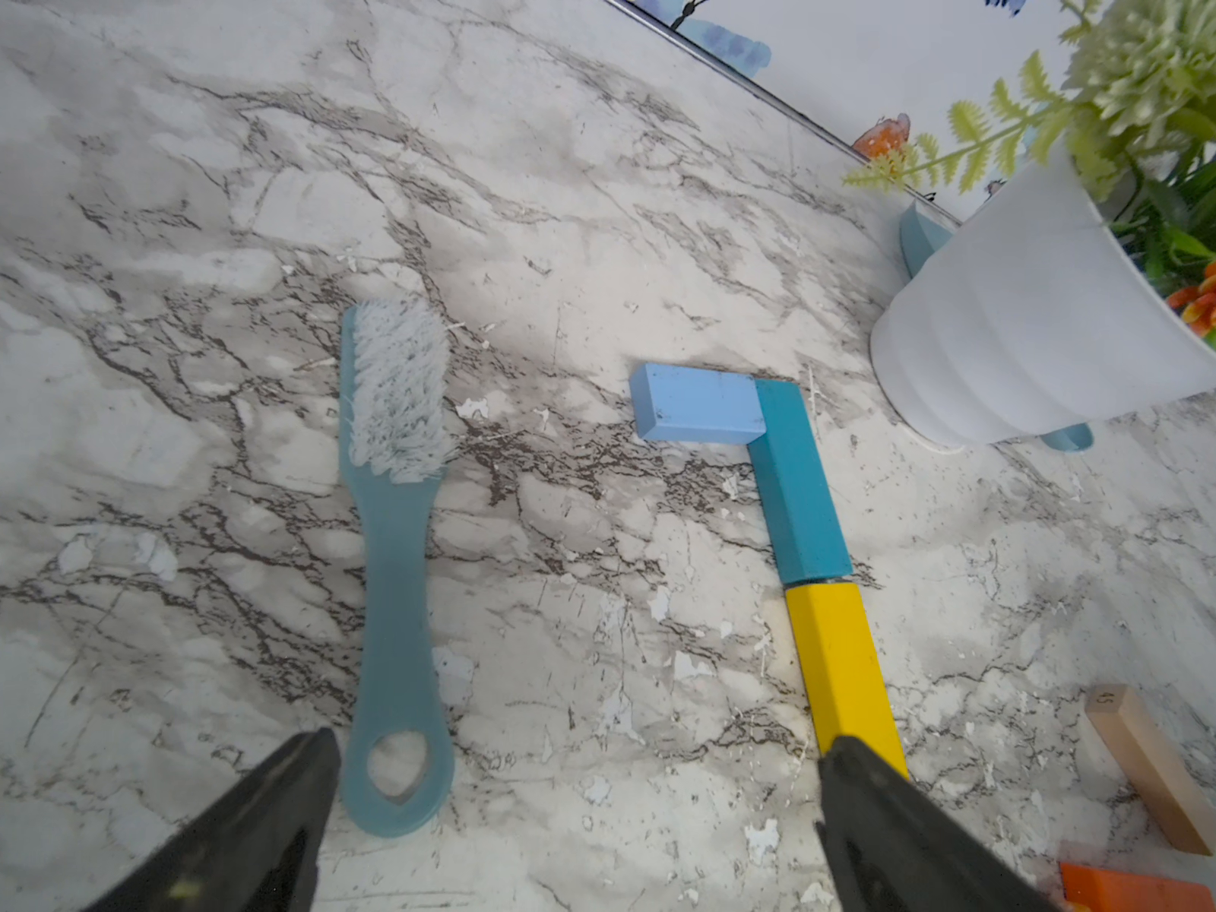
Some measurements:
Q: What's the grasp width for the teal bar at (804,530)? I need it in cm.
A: 3.1 centimetres
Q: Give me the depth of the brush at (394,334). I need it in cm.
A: 18.3 centimetres
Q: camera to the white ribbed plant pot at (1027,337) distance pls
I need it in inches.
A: 9.1 inches
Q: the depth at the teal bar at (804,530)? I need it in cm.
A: 22.4 centimetres
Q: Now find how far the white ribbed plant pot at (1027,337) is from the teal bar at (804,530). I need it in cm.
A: 13.3 centimetres
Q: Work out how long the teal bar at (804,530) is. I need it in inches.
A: 3.5 inches
